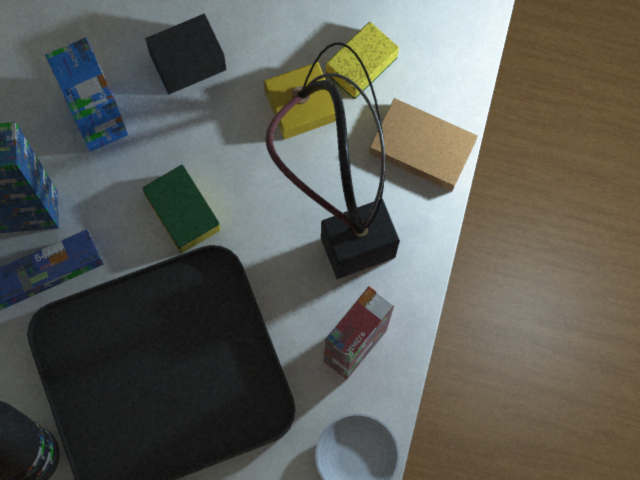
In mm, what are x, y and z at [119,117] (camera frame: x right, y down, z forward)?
(-280, -171, 1924)

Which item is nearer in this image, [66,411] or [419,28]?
[66,411]

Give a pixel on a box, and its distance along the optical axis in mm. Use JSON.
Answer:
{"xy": [357, 332], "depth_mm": 1755}

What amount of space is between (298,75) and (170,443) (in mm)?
552

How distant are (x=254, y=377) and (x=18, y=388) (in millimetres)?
326

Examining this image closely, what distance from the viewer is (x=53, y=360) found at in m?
1.914

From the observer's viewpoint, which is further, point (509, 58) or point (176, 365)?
point (509, 58)

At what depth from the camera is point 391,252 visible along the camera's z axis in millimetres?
1914

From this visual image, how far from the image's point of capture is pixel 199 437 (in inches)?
74.39

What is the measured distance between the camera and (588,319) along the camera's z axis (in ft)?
8.468

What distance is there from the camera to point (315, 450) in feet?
6.113

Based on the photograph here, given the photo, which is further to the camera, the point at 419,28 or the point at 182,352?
the point at 419,28

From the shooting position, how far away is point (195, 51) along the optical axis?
6.457 ft

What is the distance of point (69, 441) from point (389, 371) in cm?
45.0

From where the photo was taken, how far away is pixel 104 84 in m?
1.845

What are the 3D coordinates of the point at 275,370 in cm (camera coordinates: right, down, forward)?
(-6.2, 18.1, 191.4)

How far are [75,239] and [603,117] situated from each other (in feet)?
3.918

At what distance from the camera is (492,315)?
101.61 inches
